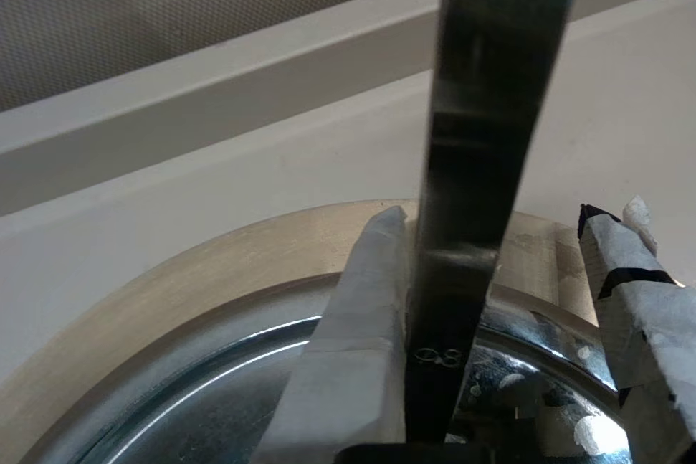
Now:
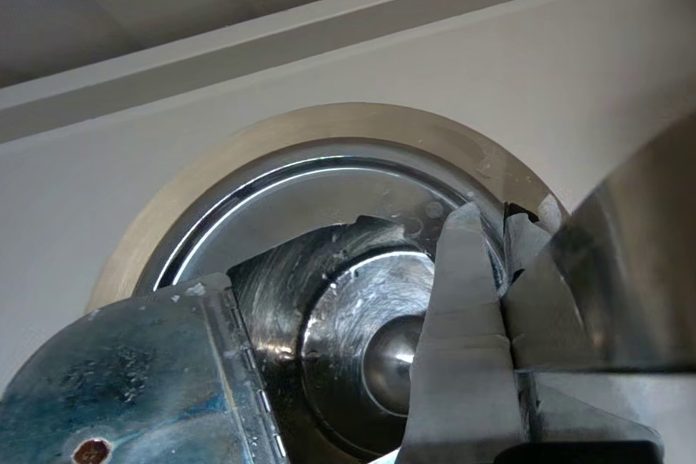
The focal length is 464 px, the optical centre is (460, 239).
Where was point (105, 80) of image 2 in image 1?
out of view
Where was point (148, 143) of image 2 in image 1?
out of view
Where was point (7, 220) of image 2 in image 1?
out of view
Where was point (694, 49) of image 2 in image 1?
out of view
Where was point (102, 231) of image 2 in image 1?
out of view
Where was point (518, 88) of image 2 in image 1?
[640, 143]
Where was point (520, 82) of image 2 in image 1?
[641, 131]
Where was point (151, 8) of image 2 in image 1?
out of view
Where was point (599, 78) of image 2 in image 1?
out of view
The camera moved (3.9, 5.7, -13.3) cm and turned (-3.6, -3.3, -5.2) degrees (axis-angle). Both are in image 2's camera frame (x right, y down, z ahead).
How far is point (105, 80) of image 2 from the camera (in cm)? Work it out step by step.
Match in image 1: out of view, so can't triangulate
Estimated depth ≈ 27.6 cm
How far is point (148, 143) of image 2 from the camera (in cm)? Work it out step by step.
Match in image 1: out of view, so can't triangulate
Estimated depth ≈ 29.2 cm
